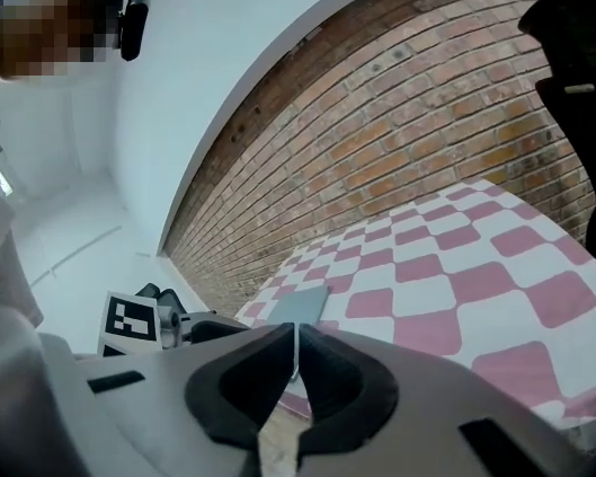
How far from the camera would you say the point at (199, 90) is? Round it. The point at (199, 90) lies at roughly 52cm from the camera.
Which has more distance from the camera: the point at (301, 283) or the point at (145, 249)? Of the point at (145, 249) and the point at (301, 283), the more distant from the viewpoint is the point at (145, 249).
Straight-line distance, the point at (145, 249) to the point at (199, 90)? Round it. As the crow flies, the point at (145, 249) to the point at (199, 90) is 251cm.
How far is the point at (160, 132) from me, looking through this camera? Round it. The camera is separated from the point at (160, 132) by 76cm.
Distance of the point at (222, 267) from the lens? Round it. The z-distance from the camera to the point at (222, 267) is 141cm.
